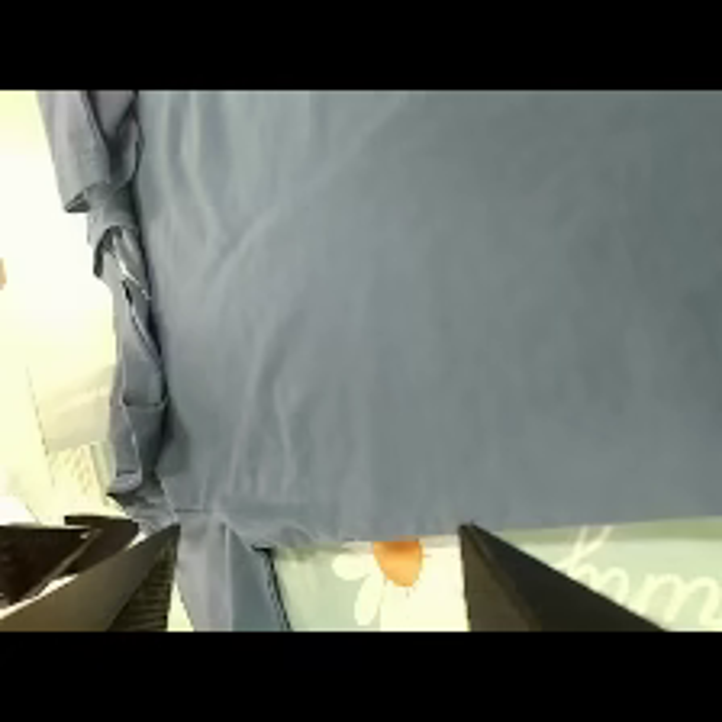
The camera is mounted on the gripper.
- distant one of the spot at 288,198, the spot at 436,449: The spot at 288,198
- the spot at 614,504 distance from viewpoint: 23.6 centimetres
- camera depth of the spot at 262,285: 39.4 centimetres
- front-most of the spot at 253,120, the spot at 198,468: The spot at 253,120
- the spot at 311,288 camera distance: 35.6 centimetres
- true distance the spot at 436,449 to the spot at 288,198: 14.5 centimetres
